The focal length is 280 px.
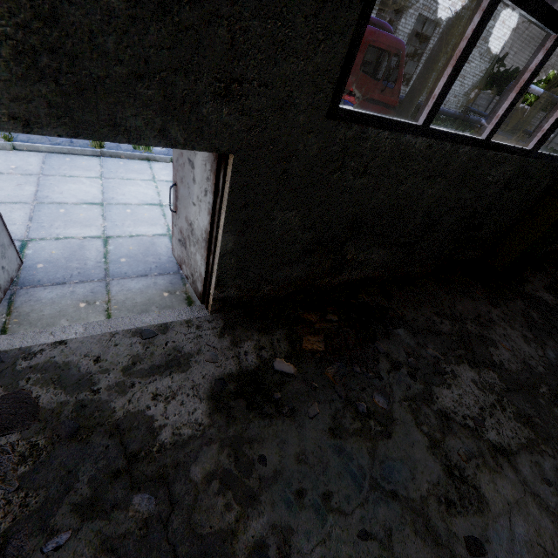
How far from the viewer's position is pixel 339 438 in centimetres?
310

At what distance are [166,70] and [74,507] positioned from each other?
3303mm

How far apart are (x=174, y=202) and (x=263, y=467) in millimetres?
3353

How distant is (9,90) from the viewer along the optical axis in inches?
63.4

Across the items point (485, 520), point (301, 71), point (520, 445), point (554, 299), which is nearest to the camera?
point (301, 71)

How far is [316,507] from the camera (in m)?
2.59

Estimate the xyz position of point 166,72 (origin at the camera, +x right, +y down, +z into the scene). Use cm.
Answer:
(-75, -136, 184)

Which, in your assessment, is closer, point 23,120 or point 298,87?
point 23,120

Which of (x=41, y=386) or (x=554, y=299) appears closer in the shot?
(x=41, y=386)

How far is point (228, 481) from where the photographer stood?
2.56 m

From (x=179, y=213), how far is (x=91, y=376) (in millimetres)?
2186

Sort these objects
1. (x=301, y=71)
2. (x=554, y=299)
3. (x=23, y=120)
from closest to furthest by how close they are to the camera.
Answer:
(x=23, y=120) < (x=301, y=71) < (x=554, y=299)

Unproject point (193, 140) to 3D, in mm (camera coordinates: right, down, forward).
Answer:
(-678, -1090, 2201)

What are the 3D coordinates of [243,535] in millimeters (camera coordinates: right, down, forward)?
(-294, 2139, 2324)

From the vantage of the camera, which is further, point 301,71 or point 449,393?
point 449,393

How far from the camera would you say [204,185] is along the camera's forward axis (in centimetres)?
295

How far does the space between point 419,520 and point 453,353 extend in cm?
260

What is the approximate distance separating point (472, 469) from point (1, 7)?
5414 millimetres

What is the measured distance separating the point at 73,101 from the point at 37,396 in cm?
261

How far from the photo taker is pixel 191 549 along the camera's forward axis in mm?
2188

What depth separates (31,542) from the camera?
2.01 meters

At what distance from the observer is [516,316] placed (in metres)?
5.86

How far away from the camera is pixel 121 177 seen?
19.6 ft
